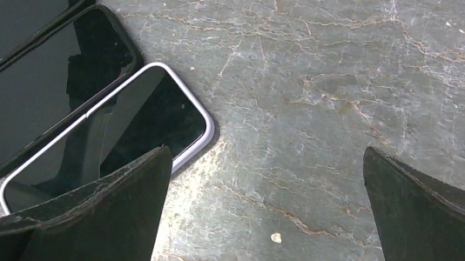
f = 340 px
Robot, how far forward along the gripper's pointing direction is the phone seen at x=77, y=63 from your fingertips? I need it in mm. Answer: 114 mm
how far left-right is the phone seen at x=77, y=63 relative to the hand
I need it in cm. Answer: 14 cm left
